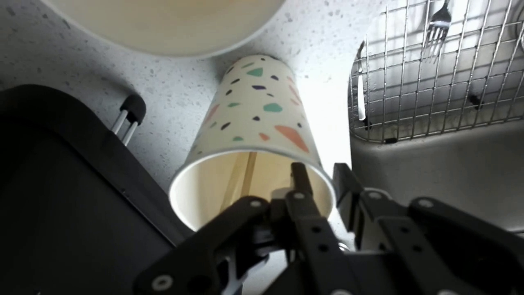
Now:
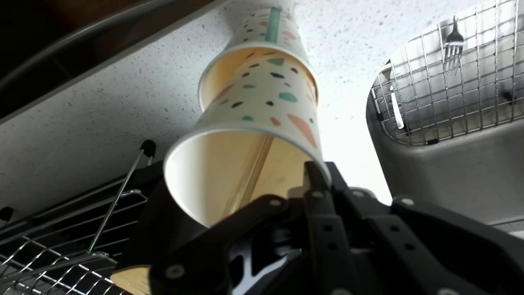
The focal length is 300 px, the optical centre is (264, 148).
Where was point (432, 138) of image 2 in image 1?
[391, 137]
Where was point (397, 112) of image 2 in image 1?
[361, 101]
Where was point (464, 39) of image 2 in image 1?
[450, 22]
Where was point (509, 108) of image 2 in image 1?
[473, 113]
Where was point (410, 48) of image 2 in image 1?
[391, 21]
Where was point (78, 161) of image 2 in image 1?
out of view
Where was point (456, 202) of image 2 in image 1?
hidden
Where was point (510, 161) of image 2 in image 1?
[468, 170]
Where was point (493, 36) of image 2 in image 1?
[480, 25]
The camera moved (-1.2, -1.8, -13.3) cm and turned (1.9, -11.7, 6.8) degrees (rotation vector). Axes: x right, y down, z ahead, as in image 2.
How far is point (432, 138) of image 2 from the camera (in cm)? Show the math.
Match in image 1: (391, 137)
Lens distortion: small
Corrected for the turn = (391, 137) rotated by (-1.9, 11.7, -6.8) degrees = (469, 126)
Shift in x = 469 - 432 = 37 px
Pixels from centre = 469 - 264 = 205 px
Depth = (focal length × move right - pixels from centre × move ahead) / shift = (300 × (-1.2) - 205 × (-13.3)) / 37 = (-360 - (-2726.5)) / 37 = 2366.5 / 37 = 64.0 cm
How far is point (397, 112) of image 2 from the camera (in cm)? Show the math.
Match in image 1: (361, 101)
Lens distortion: small
Corrected for the turn = (361, 101) rotated by (-1.9, 11.7, -6.8) degrees = (427, 91)
Shift in x = 427 - 397 = 30 px
Pixels from centre = 427 - 264 = 163 px
Depth = (focal length × move right - pixels from centre × move ahead) / shift = (300 × (-1.2) - 163 × (-13.3)) / 30 = (-360 - (-2167.9)) / 30 = 1807.9 / 30 = 60.3 cm
